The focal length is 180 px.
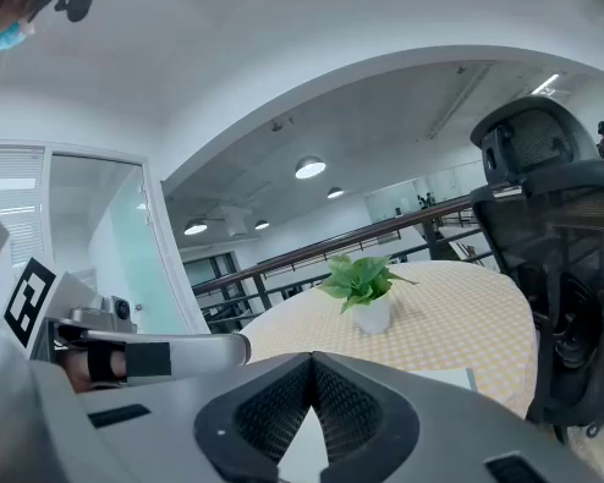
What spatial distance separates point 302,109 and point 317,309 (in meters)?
3.324

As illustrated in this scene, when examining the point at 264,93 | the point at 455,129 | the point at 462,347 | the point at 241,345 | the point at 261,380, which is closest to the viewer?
the point at 261,380

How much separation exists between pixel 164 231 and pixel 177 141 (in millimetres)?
920

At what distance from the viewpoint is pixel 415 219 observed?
1076 mm

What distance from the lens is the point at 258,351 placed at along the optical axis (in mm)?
504

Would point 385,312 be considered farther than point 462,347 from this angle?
Yes

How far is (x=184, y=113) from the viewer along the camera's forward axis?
154.4 centimetres

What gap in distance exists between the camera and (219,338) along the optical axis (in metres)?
0.102

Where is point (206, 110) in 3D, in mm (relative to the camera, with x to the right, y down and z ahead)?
(-892, -1232, 1453)

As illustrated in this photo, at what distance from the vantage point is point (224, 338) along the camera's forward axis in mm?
104

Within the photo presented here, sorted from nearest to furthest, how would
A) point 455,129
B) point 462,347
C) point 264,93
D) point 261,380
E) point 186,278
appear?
point 261,380 < point 462,347 < point 264,93 < point 186,278 < point 455,129

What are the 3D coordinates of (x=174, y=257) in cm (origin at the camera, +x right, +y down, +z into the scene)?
(-119.9, 12.5, 154.2)

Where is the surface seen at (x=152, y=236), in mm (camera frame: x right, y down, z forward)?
(-1392, -76, 1468)

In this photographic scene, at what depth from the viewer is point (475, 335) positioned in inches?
9.51

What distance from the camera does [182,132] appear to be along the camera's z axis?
1.559 meters

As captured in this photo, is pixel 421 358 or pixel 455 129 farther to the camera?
pixel 455 129

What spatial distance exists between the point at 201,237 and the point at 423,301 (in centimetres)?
523.5

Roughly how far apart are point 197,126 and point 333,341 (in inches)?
79.58

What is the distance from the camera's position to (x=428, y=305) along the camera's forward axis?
1.381ft

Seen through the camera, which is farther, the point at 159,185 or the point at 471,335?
the point at 159,185

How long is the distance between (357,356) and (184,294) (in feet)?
5.524

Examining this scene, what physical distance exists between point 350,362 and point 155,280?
6.681 ft

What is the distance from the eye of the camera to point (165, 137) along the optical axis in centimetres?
164.7
